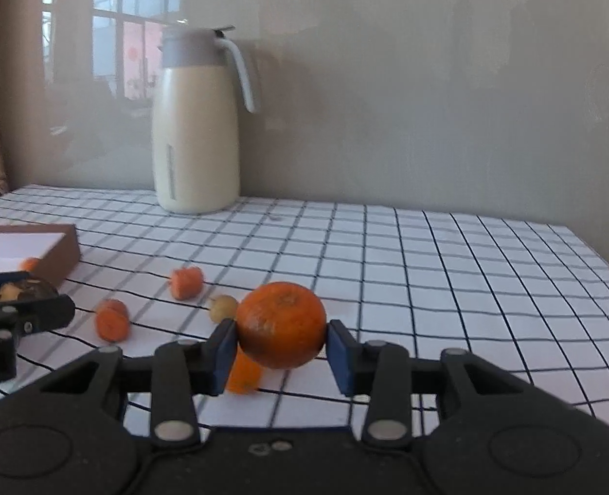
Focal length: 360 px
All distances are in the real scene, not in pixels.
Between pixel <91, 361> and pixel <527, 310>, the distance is 0.362 m.
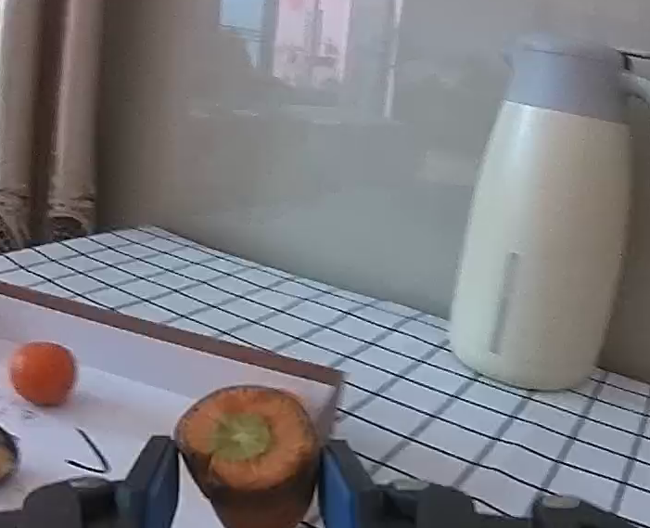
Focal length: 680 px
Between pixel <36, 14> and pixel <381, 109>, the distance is 0.445 m.
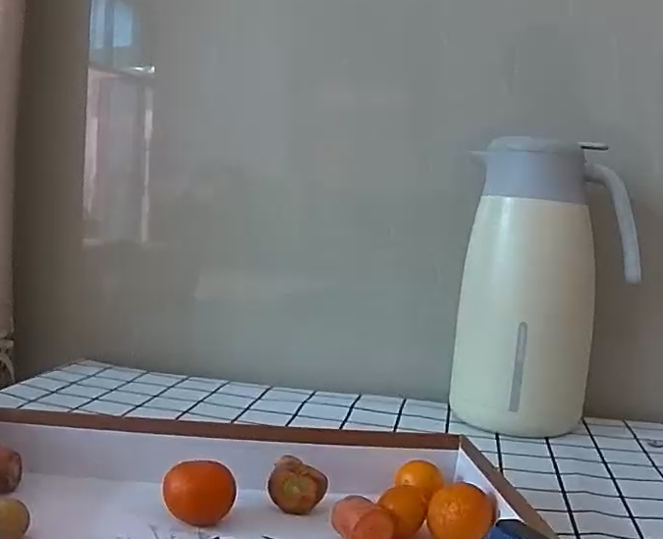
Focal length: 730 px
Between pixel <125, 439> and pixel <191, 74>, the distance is 0.484 m.
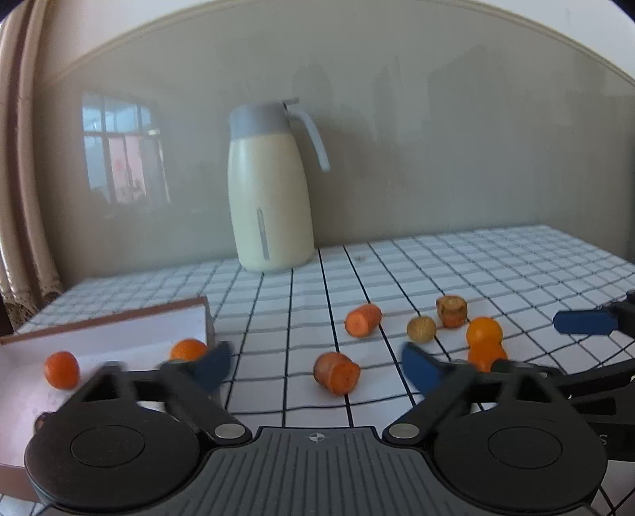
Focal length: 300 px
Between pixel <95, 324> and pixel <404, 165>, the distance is 0.562 m.
